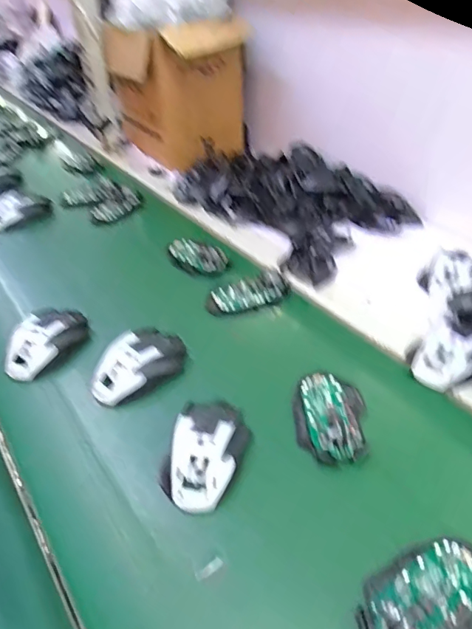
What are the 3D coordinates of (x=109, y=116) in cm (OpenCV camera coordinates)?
(-28.6, -44.8, 112.0)

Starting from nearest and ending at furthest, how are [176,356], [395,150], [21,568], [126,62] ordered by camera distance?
[21,568] < [176,356] < [395,150] < [126,62]

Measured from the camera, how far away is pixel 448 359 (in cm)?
52.8

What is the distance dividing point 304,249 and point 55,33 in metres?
1.651

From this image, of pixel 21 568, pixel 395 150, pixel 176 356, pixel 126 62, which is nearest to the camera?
pixel 21 568

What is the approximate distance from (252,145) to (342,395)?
734 mm

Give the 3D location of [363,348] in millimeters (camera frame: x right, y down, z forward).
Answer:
(168, 45, 645)

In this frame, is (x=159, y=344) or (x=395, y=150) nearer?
(x=159, y=344)

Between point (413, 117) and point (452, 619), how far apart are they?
28.77 inches

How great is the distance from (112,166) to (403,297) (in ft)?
2.361

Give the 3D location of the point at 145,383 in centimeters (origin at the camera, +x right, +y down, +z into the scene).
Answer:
(-10.0, 7.6, 54.0)

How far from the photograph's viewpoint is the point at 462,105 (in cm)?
73.9

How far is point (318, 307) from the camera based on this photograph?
2.193 feet

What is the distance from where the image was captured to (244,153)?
1052mm

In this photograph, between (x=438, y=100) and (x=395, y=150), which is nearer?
(x=438, y=100)

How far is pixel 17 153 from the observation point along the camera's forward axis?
119.6 cm

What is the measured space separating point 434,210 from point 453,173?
0.211 feet

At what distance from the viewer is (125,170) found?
3.482 ft

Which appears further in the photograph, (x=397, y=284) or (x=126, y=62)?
(x=126, y=62)

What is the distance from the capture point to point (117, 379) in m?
0.534

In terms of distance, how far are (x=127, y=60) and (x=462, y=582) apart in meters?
1.015

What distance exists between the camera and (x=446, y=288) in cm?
65.2

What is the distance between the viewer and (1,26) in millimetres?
2378
